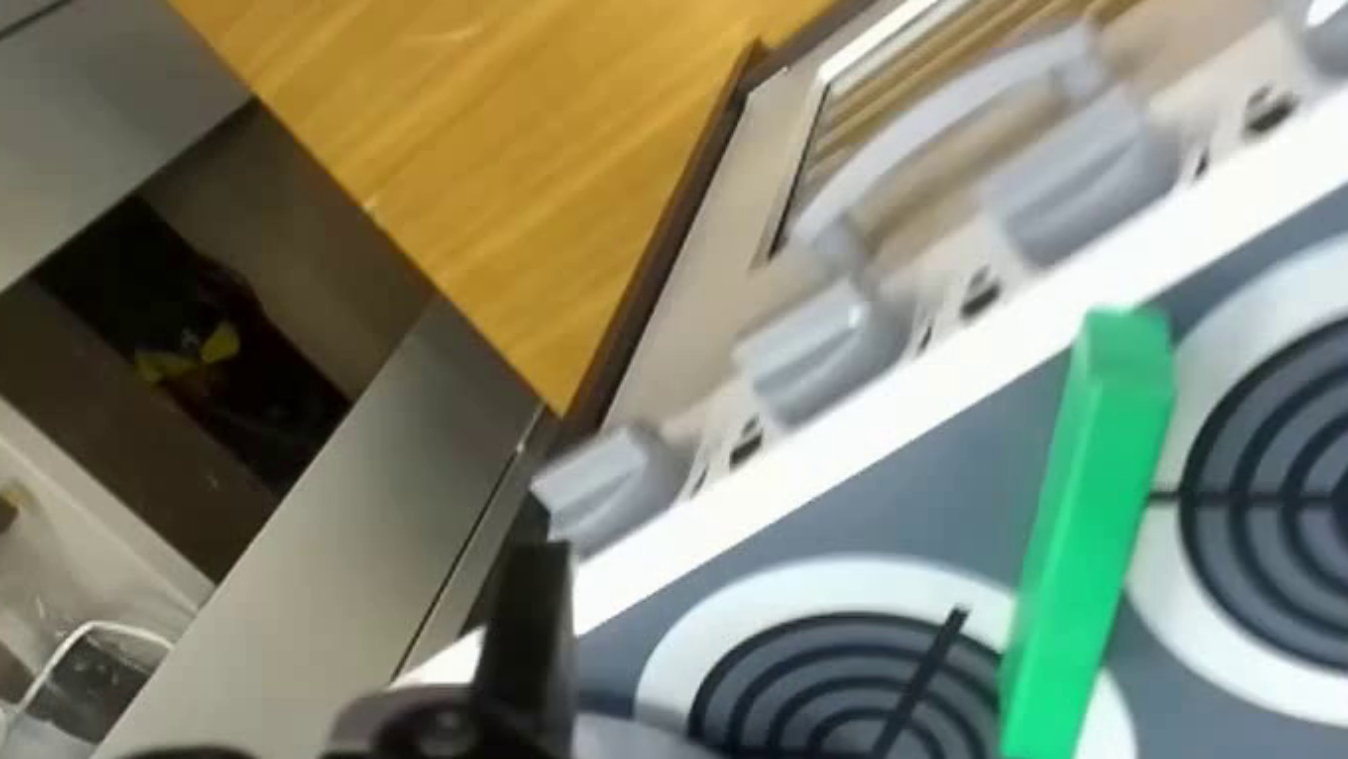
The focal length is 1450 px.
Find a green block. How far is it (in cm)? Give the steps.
Pixel: (1085, 551)
Edges: (1031, 523), (1134, 547)
Size in the image = √((1134 - 1031)² + (547 - 523)²) = 106 px
Physical size ≈ 1.9 cm
Depth = focal length × physical size / size in the image = 1450 × 1.9 / 106 = 26.0 cm
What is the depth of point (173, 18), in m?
1.03
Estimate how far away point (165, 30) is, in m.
1.01
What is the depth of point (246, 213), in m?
1.14
